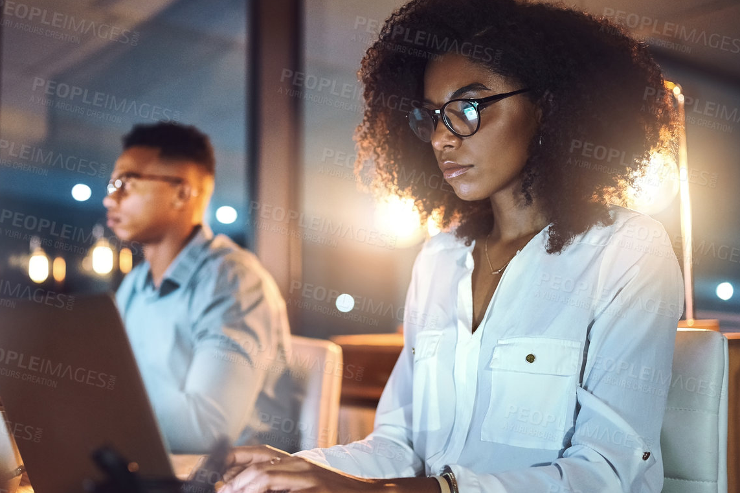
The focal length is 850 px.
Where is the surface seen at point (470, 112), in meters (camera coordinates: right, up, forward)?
(0.20, 0.26, 1.66)

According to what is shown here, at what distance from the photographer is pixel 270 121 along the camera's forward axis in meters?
4.10

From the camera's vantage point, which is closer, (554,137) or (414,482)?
(414,482)

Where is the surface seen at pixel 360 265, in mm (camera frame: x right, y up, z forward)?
(-49, -100, 4365)

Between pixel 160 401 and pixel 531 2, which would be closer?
pixel 531 2

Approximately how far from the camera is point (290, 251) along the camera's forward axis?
4.15 meters

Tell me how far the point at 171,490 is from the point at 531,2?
1537 mm

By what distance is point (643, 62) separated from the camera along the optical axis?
185 centimetres

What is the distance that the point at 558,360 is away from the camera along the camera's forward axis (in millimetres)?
1522

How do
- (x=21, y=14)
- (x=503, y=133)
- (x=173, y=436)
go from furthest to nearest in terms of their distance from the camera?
(x=21, y=14) > (x=173, y=436) > (x=503, y=133)

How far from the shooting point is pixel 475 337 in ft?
5.44

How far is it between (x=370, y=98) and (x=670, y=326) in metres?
1.07

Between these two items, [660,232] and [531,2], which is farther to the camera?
[531,2]

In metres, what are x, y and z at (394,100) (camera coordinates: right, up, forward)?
(0.06, 0.38, 2.17)

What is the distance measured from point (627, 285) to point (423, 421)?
1.64ft

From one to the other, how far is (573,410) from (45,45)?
9.75 ft

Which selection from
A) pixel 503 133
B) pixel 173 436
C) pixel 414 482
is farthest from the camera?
pixel 173 436

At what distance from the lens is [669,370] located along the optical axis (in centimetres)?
138

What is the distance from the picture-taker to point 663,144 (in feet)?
6.04

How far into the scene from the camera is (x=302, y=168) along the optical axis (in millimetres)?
4206

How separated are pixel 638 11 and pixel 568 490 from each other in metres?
2.68

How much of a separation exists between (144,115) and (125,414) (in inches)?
130

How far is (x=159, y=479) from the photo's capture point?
0.65 meters
